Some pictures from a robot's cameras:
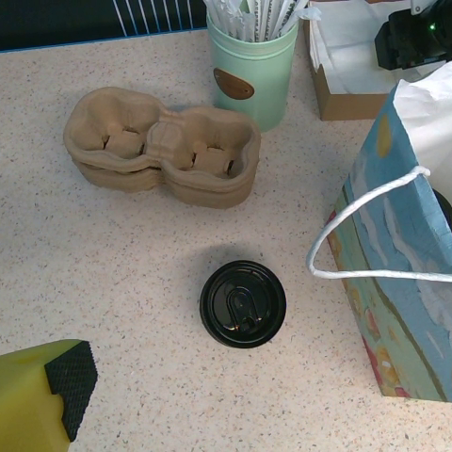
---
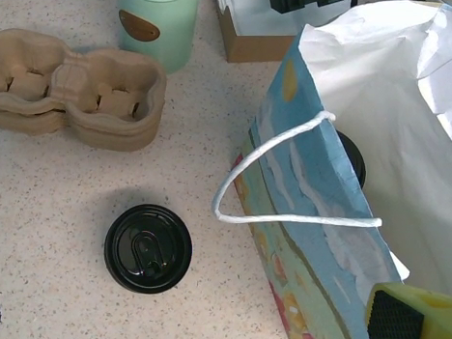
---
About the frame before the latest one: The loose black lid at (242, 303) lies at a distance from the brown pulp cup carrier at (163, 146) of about 194 mm.
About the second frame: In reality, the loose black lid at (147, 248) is 91 mm wide.
